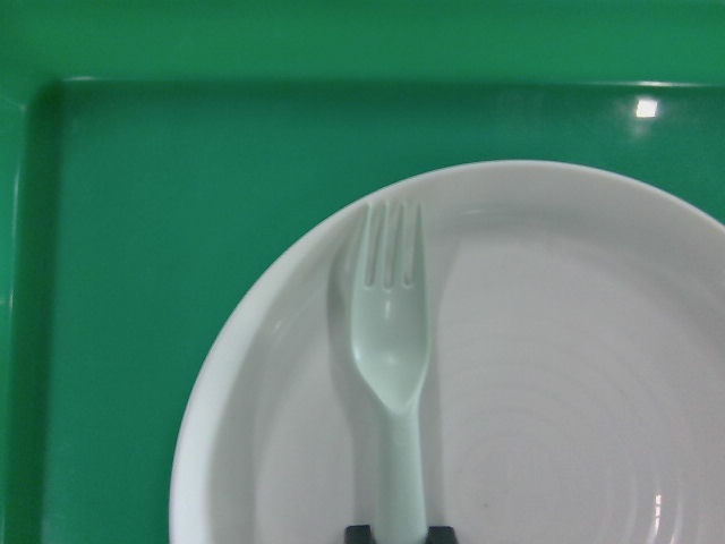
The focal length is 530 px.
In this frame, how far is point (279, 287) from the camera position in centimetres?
15.1

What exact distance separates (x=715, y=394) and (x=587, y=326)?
0.140 feet

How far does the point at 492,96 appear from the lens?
17.2 cm

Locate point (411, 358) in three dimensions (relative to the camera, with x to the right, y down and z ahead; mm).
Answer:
(15, 25, 157)

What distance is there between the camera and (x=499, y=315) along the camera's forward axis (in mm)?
163

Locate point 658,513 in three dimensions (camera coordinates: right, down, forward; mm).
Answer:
(89, 72, 157)

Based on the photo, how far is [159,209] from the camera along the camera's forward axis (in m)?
0.17

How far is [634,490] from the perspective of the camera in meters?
0.16

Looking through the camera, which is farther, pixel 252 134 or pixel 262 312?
pixel 252 134

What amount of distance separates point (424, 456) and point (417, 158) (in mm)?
94

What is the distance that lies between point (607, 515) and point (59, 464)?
17.0cm

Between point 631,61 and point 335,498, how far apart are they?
0.530 feet

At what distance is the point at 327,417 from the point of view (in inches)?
6.29

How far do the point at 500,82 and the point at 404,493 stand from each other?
0.431ft

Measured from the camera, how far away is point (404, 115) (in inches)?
6.76

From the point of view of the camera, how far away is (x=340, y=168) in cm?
17.1

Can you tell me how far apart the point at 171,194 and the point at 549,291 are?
124mm

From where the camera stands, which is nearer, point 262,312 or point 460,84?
point 262,312

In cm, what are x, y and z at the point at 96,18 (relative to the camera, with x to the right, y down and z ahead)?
(-7.5, -7.2, 14.8)

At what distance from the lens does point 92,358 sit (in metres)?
0.17
